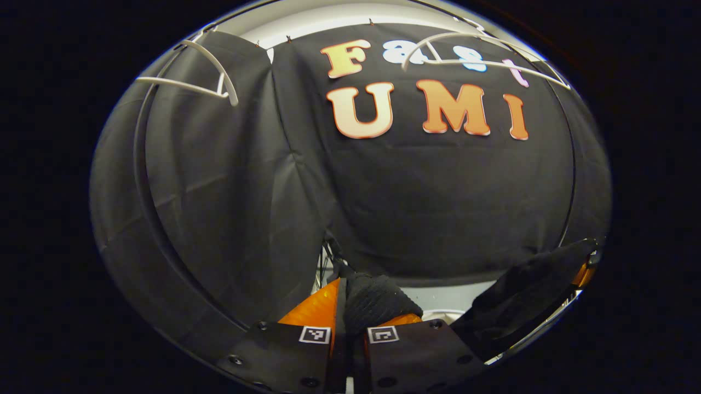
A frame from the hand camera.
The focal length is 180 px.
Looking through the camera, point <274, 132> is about 76.1 cm away.
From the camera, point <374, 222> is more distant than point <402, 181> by 13.0 cm.
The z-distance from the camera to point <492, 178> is 61.6 cm.
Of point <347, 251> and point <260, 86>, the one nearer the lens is point <260, 86>.
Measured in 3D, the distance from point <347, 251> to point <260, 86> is 117.9 cm.
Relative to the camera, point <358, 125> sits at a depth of 74.5 cm.
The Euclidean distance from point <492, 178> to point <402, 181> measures 45.6 cm.
